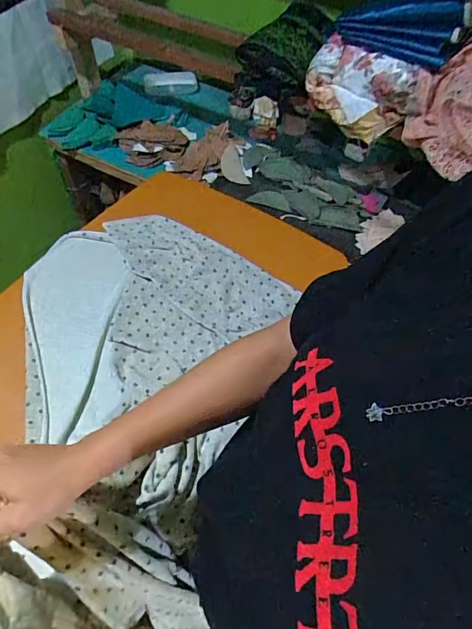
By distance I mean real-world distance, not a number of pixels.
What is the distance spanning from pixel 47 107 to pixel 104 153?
281 millimetres

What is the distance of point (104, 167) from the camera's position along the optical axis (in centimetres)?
108.8

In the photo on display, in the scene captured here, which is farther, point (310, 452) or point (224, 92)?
point (224, 92)

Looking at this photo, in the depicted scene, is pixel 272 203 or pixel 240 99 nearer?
pixel 272 203

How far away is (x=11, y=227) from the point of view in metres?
1.235

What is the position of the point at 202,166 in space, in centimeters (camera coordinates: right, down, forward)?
(-8.3, -36.5, 105.4)

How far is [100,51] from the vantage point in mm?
1094

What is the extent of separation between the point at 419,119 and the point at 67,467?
2.411 ft

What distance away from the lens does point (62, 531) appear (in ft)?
1.319

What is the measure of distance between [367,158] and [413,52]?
1.346ft

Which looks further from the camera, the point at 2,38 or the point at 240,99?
the point at 240,99

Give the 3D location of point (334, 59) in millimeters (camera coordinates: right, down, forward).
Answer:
(169, -439, 734)

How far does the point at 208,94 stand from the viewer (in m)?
1.195

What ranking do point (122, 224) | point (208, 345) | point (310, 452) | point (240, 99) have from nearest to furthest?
1. point (310, 452)
2. point (208, 345)
3. point (122, 224)
4. point (240, 99)

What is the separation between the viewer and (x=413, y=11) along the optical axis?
2.029 ft

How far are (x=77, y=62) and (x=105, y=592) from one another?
1182mm

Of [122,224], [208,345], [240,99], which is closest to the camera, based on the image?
[208,345]

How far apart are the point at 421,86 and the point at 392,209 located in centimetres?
33.4

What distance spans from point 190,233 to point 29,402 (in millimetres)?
406

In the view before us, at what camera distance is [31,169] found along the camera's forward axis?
1178mm

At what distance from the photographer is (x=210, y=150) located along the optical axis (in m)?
1.050

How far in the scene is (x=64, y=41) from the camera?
101.7cm

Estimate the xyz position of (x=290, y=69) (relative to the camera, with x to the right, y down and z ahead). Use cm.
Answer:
(9.7, -43.4, 75.6)
